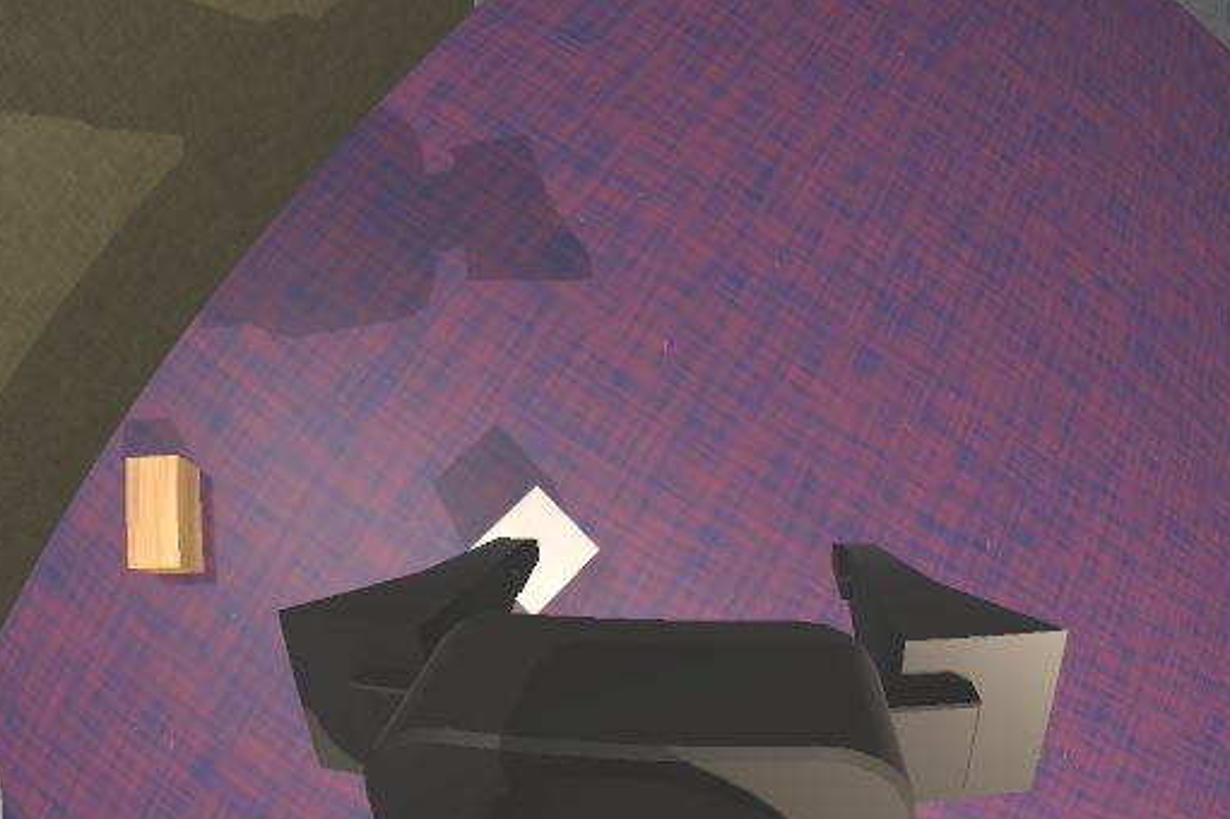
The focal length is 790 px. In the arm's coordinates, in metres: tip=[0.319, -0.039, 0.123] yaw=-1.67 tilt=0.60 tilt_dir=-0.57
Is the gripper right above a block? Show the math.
Block: at (554, 545)
Where the gripper would land if lowered straight down: (597, 581)
Gap right in the picture ≈ -0.020 m
Gap up in the picture ≈ 0.009 m
Picture right, in the arm's axes = (cos(yaw), sin(yaw)) = (cos(-1.67), sin(-1.67)) = (-0.099, -0.995)
Picture up, in the arm's axes = (-sin(yaw), cos(yaw)) = (0.995, -0.099)
Move = gap right × picture right + gap up × picture up = -0.020 × (-0.099, -0.995) + 0.009 × (0.995, -0.099) = (0.011, 0.019) m
Goal = tip + move = (0.319, -0.039) + (0.011, 0.019) = (0.330, -0.020) m
Length of the move = √(0.011² + 0.019²) = 0.022 m
Lined up (within 0.02 m)? 0.022 ≥ 0.02, so no
